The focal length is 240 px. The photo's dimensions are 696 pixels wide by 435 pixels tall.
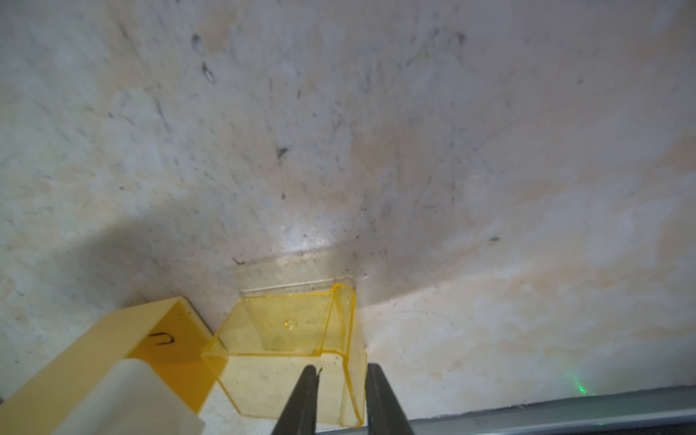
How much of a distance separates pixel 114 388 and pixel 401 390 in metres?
0.13

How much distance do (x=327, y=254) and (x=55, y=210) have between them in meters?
0.11

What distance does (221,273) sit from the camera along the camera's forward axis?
0.355 ft

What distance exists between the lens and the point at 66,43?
0.07 metres

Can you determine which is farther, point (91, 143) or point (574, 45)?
point (91, 143)

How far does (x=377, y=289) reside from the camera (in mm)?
103

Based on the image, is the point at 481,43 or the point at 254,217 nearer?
the point at 481,43

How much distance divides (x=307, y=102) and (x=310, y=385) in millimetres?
81

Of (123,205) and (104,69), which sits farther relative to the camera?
(123,205)

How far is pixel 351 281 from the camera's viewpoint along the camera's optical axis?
10.3 centimetres

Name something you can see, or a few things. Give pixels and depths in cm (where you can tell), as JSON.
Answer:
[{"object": "pencil sharpener", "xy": [112, 358], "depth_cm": 9.4}, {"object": "tray", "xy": [294, 358]}]

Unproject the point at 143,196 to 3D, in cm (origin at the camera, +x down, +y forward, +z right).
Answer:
(-1.1, 9.3, -7.7)

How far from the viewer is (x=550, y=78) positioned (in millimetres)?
64

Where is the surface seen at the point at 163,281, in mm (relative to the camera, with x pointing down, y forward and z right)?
(24, 114, -85)

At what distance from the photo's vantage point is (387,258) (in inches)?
3.76

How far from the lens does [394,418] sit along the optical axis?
63 millimetres

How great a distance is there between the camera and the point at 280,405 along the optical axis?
104 mm

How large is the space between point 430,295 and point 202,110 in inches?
4.10
